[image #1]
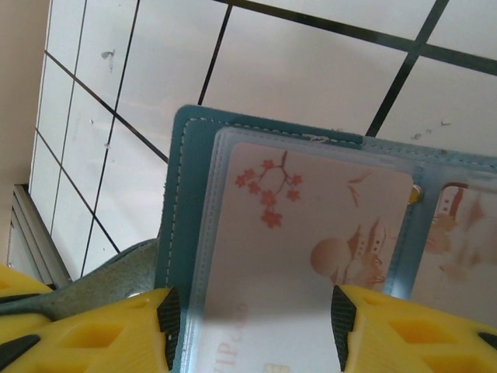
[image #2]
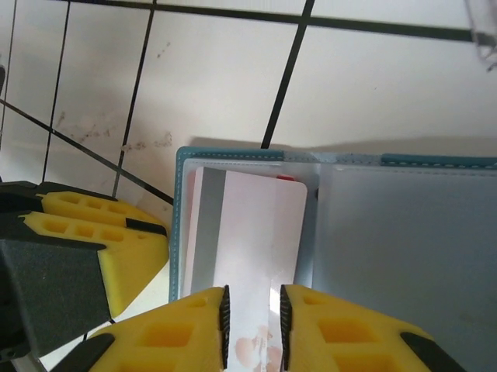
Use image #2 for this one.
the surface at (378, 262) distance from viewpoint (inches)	4.2
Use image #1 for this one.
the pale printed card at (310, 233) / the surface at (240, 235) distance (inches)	0.8
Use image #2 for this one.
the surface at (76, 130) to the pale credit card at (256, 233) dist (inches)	6.9
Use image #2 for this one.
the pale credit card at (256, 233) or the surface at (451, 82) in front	surface at (451, 82)
